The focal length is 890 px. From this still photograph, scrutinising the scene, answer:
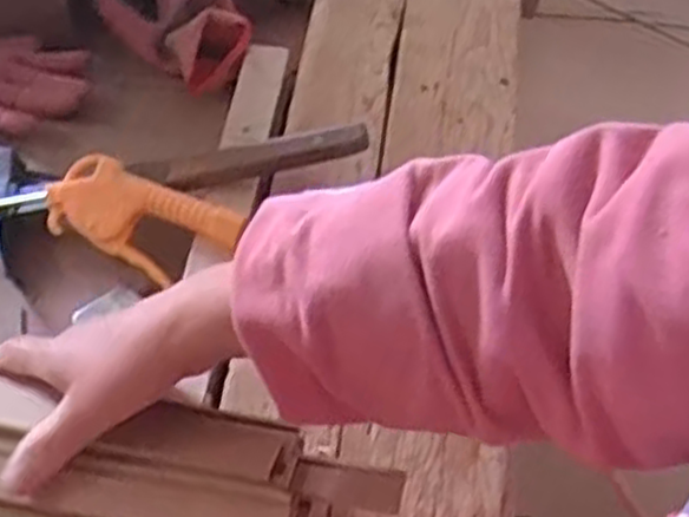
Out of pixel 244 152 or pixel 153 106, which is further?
pixel 153 106

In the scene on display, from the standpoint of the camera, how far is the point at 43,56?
2.261 feet

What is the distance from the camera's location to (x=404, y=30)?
73.0cm

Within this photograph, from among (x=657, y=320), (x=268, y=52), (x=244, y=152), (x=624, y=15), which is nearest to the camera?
(x=657, y=320)

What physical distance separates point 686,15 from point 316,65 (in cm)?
151.1

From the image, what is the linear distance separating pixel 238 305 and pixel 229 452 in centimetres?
9.4

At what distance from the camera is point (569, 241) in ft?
1.133

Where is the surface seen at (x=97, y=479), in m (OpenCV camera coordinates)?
(-0.123, 0.110, 0.445)

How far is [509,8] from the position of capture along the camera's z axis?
0.761 meters

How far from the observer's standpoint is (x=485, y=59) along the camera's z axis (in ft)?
2.340

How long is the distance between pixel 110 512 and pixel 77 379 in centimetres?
7.0

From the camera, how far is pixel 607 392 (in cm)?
32.9

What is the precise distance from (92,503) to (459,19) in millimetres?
486

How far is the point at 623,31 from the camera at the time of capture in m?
1.793

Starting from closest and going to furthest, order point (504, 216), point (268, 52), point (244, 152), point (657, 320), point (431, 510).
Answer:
point (657, 320) < point (504, 216) < point (431, 510) < point (244, 152) < point (268, 52)

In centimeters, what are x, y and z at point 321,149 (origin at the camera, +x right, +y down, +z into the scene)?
(-1.5, -7.2, 59.0)

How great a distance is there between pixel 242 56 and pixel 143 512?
373 millimetres

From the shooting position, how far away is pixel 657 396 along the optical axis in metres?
0.317

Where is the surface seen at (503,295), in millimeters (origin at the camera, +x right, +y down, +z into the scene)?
(62, 15, 351)

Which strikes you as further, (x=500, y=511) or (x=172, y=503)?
(x=500, y=511)

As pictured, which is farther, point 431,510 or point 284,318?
point 431,510

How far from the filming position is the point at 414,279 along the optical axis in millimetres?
369

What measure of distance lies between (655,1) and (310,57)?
1.486 meters
